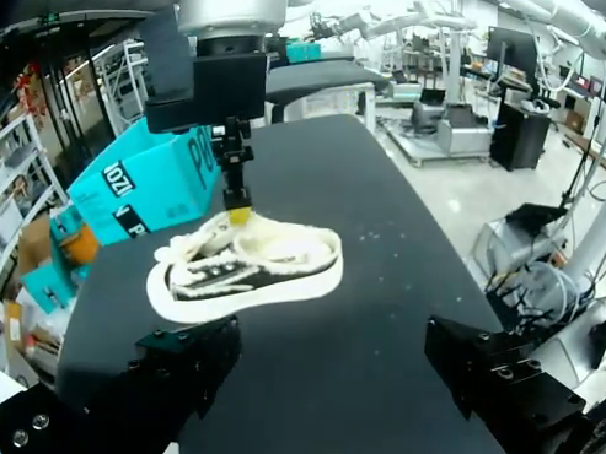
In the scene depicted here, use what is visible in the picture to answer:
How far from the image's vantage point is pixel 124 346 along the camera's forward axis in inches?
10.97

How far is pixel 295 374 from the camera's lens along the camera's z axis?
23.6cm

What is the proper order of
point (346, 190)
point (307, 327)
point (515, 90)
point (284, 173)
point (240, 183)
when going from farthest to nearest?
point (515, 90)
point (284, 173)
point (346, 190)
point (307, 327)
point (240, 183)

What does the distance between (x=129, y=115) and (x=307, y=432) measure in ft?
13.80

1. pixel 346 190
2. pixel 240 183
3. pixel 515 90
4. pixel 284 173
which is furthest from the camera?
pixel 515 90

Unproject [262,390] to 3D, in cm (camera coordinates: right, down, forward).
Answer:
(-4.6, 16.8, 22.8)

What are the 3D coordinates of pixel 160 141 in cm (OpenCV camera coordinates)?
(-46.5, -27.2, 71.6)

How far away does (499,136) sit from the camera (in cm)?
159.2

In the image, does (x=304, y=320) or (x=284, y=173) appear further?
(x=284, y=173)

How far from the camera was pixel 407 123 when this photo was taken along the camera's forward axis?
7.323ft

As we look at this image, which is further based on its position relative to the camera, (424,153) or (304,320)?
(424,153)

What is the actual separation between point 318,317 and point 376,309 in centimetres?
6.6

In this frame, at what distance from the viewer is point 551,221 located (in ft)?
2.36

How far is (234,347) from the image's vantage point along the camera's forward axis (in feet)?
0.32

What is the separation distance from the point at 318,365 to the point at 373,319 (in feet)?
0.26

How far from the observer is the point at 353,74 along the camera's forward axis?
1.37 meters

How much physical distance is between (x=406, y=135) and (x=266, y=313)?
7.083 ft

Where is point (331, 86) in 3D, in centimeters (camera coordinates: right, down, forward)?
(13.1, -73.6, 121.3)

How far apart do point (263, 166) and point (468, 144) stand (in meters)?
1.82

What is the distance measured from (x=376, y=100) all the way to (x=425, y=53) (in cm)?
108.3

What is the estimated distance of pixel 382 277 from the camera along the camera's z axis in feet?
1.01

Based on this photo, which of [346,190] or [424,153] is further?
[424,153]

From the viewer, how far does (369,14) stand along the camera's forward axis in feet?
3.47
